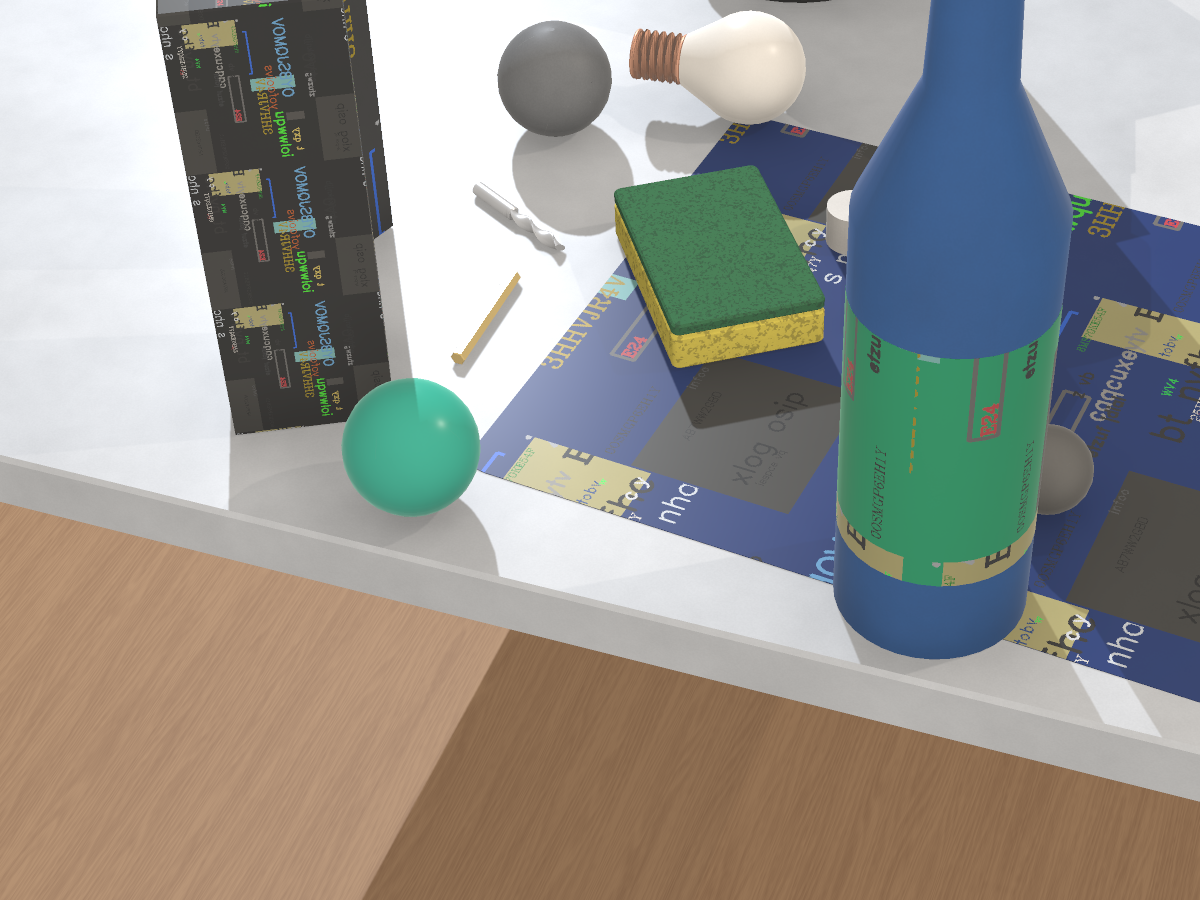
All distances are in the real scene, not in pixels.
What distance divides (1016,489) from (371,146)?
378 millimetres

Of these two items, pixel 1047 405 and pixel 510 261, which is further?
pixel 510 261

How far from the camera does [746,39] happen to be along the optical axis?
112.7 centimetres

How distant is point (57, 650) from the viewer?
81.28 inches

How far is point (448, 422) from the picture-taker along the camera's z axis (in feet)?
3.055

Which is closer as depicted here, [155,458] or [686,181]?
[155,458]

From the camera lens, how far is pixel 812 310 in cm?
102.1

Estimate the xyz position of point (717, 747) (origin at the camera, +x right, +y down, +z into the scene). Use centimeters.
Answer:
(9.9, 25.0, 195.3)

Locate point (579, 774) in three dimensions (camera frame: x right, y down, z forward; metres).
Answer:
(-0.017, 0.270, 1.936)

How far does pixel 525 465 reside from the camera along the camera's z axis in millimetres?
983

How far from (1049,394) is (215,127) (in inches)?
13.15

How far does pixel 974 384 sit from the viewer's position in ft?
2.623

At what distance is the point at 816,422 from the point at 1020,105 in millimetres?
263

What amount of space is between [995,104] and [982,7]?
3.7 cm

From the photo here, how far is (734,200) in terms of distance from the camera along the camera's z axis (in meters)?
1.075

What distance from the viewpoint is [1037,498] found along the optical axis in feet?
2.848

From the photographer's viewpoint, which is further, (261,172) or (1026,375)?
(261,172)

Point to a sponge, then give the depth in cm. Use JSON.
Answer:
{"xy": [718, 266], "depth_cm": 103.9}
